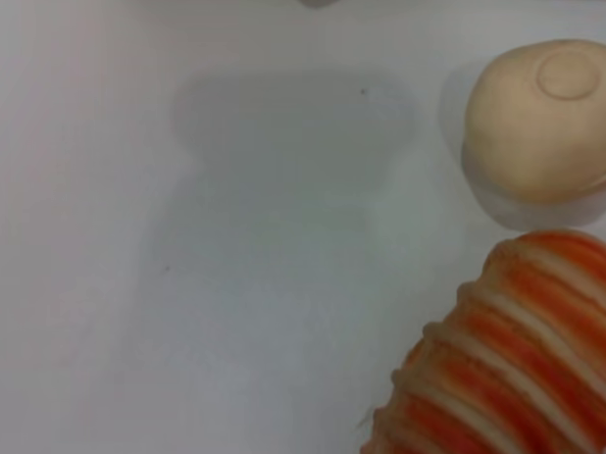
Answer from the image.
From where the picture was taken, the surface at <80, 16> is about 27.9 cm away.
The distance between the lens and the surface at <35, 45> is 27.5 cm.
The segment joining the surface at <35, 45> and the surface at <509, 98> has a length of 21.0 cm.
